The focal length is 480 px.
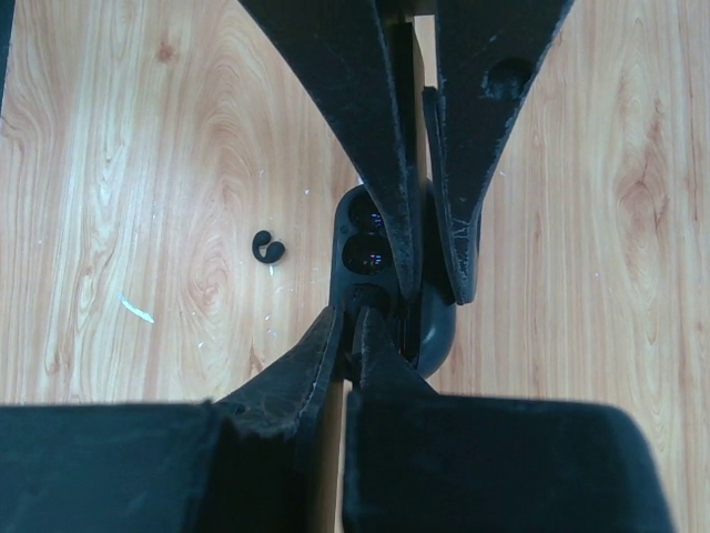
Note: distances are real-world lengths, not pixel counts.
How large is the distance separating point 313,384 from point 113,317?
0.328 m

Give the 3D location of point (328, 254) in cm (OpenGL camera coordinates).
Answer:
(-2.1, 1.0, -39.2)

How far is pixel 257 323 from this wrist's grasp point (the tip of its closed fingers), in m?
0.242

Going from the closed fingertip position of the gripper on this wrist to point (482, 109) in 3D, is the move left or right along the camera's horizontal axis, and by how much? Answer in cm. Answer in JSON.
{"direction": "right", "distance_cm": 2.5}

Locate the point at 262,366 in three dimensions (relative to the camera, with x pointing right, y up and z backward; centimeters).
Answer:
(-7.2, -7.9, -37.5)

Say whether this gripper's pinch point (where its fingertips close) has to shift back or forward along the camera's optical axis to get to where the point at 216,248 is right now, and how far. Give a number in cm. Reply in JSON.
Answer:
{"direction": "forward", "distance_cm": 23.1}

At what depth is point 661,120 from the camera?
45.4cm

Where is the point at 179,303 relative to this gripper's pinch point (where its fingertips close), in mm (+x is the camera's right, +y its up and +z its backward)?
(-133, -12, -222)

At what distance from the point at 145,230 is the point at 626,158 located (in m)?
0.433

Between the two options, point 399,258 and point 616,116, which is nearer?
point 399,258

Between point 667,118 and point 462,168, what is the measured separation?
1.564 feet

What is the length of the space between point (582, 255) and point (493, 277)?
90 mm

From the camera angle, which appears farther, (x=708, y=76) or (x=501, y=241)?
(x=708, y=76)

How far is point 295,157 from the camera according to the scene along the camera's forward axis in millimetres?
398

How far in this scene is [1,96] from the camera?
372 millimetres

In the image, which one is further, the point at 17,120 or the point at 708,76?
the point at 708,76

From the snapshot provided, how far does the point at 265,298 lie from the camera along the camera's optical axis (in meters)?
0.381

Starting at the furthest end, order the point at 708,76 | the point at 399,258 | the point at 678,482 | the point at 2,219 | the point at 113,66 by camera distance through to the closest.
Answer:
the point at 708,76
the point at 678,482
the point at 113,66
the point at 2,219
the point at 399,258

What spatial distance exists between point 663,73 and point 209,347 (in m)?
0.498

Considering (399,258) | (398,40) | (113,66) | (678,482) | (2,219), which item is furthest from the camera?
(678,482)

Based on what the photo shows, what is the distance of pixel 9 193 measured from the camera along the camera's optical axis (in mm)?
362

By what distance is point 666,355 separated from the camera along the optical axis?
42.7cm

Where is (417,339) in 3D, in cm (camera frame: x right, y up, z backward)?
(1.8, -2.0, -13.3)

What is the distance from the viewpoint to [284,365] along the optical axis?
0.317ft

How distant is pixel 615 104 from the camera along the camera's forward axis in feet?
1.473

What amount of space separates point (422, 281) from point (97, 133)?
0.346 m

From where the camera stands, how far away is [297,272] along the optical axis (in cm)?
38.7
